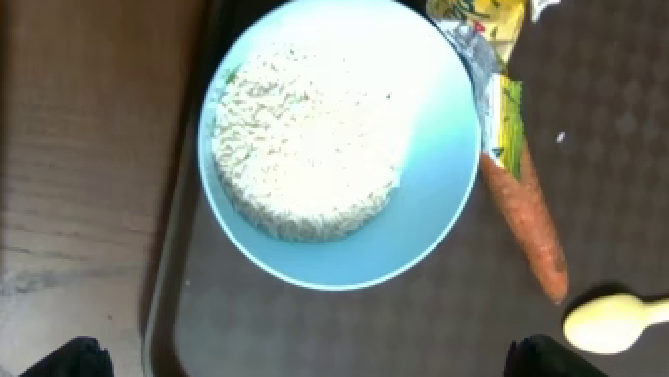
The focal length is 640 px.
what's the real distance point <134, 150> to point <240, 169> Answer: about 47 mm
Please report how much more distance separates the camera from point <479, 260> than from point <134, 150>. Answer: about 66 mm
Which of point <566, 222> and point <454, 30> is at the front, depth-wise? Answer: point <454, 30>
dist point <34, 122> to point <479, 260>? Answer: about 225 mm
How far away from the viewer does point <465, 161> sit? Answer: about 271 mm
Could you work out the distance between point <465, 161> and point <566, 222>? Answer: about 112 mm
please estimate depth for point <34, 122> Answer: about 258 mm
